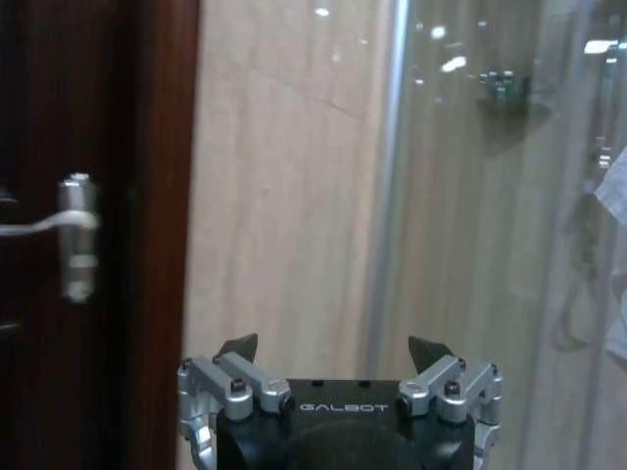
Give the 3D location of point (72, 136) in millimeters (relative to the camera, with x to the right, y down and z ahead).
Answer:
(-374, -116, 480)

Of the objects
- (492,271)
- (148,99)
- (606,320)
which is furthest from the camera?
(492,271)

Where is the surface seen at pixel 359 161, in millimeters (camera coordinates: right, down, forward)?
(102, -146, 804)

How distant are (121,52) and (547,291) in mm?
809

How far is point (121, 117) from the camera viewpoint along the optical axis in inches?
19.39

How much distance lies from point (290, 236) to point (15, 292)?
440mm

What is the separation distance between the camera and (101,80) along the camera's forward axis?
1.630 feet

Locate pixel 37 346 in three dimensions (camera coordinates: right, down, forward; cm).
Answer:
(-42.3, 12.2, 47.5)

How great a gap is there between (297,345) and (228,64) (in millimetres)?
452

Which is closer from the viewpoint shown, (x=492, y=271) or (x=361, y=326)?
(x=492, y=271)

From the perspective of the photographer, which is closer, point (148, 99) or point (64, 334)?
point (148, 99)

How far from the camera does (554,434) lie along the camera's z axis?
1.991ft

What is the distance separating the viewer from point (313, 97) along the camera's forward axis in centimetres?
68.0

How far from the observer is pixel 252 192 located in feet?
1.960

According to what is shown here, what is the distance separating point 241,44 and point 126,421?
0.498 meters

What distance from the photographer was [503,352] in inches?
26.14

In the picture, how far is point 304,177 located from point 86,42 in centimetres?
40.1

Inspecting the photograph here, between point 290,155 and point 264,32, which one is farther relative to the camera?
point 290,155

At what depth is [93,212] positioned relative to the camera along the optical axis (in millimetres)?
499

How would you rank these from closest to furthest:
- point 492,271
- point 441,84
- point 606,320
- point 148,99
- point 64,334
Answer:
point 148,99 < point 64,334 < point 606,320 < point 492,271 < point 441,84

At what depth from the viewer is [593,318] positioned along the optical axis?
581 mm

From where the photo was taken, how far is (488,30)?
2.370ft

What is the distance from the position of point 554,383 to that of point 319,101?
63.3 cm
